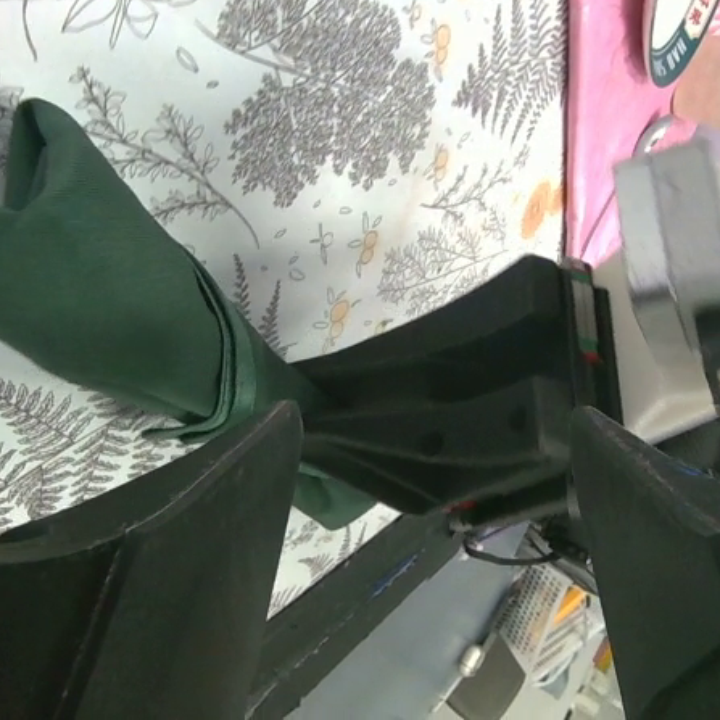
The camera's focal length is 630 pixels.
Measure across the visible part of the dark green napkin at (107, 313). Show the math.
Physical size: about 4.4 cm
Opposite edges: (47, 369), (180, 248)
Size in pixels = sqrt((180 - 47)^2 + (369 - 248)^2) = 180 px
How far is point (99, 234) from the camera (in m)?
0.14
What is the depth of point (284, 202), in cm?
23.9
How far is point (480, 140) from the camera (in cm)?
34.8
